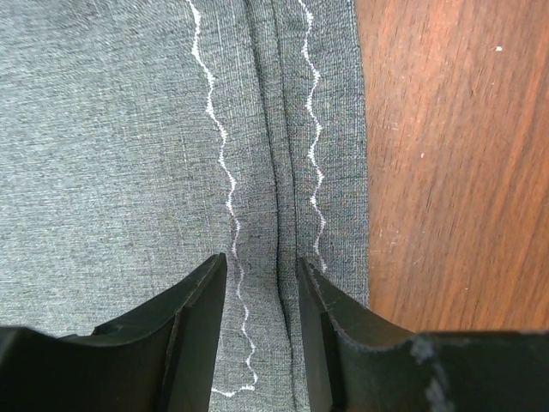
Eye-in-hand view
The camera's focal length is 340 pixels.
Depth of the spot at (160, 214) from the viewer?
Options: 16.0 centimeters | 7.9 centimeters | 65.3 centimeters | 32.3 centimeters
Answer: 16.0 centimeters
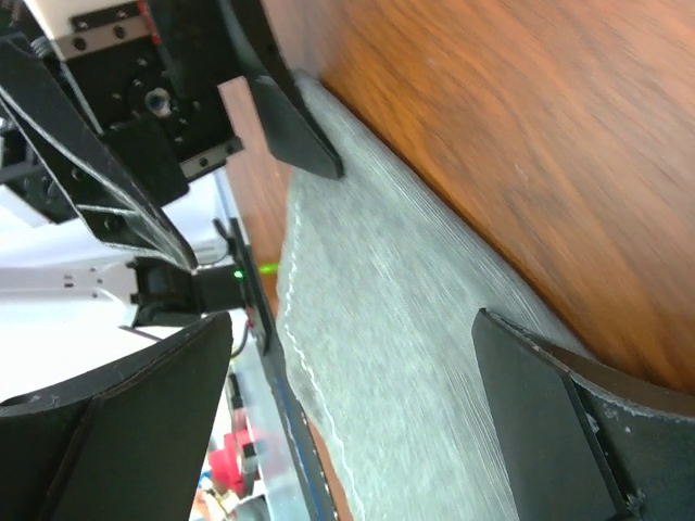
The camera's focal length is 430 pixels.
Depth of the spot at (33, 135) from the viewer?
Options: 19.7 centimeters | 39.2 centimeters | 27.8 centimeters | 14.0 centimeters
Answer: 19.7 centimeters
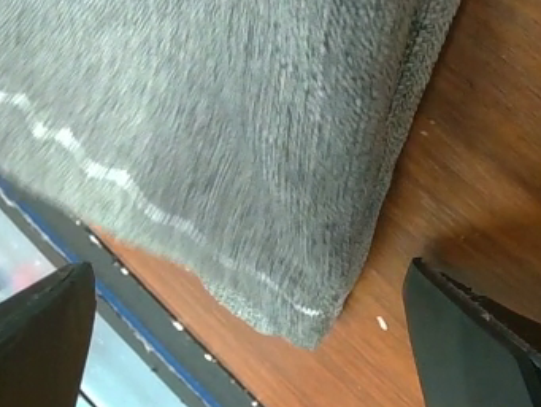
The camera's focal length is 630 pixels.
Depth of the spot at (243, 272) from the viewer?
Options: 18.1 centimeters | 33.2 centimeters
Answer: 18.1 centimeters
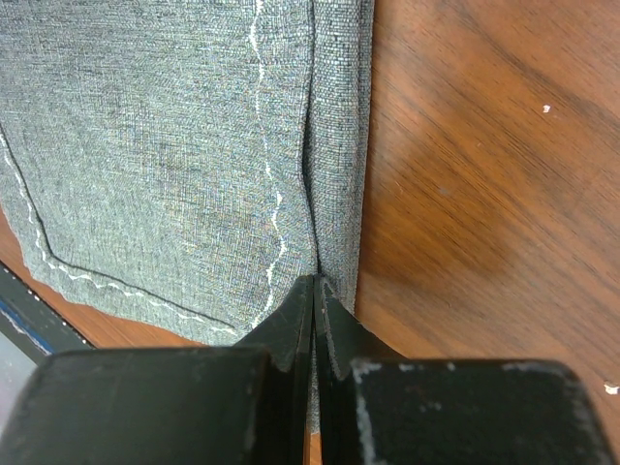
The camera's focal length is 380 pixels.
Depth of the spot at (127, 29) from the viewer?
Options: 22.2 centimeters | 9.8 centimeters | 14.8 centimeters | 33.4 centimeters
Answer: 14.8 centimeters
